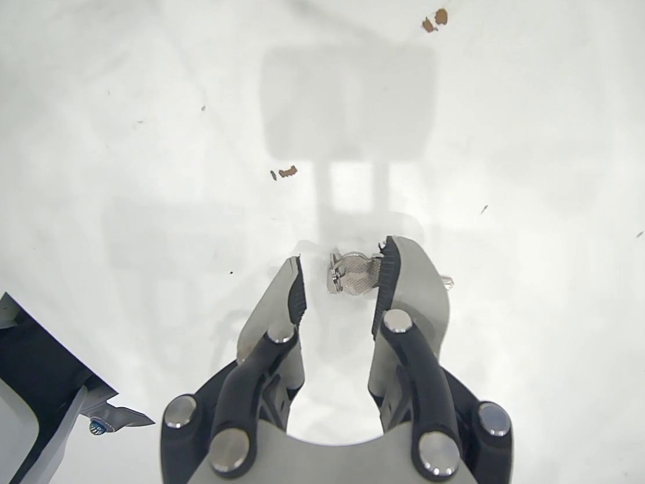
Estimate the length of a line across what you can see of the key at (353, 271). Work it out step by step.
True size ≈ 2.3 cm
Opposite edges: (351, 295), (356, 251)
Size in pixels = √((356 − 351)² + (295 − 251)²) = 44 px
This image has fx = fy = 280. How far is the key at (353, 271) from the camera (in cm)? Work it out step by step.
Distance = focal length × true size ÷ size in pixels = 280 × 2.3 ÷ 44 = 14.6 cm
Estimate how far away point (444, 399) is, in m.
0.067
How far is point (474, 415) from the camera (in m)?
0.068
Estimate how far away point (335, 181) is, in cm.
12.5
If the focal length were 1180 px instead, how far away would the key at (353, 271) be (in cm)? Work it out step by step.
Distance = focal length × true size ÷ size in pixels = 1180 × 2.3 ÷ 44 = 61.7 cm
